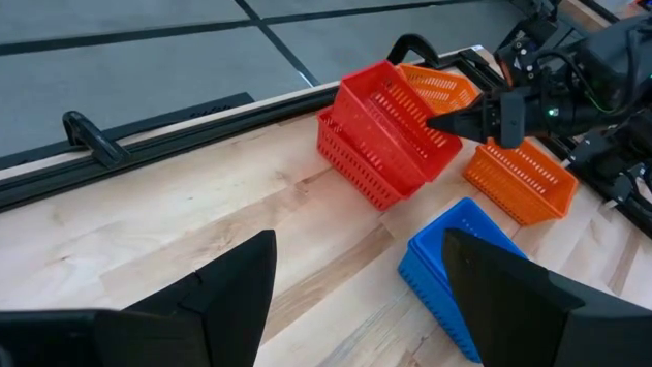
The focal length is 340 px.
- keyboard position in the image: Not in the image.
- farther from camera (the spot at pixel x=548, y=101 vs the spot at pixel x=231, y=63): The spot at pixel x=231, y=63.
- d(the spot at pixel x=618, y=118, the black rail at x=155, y=149): 49.2 centimetres.
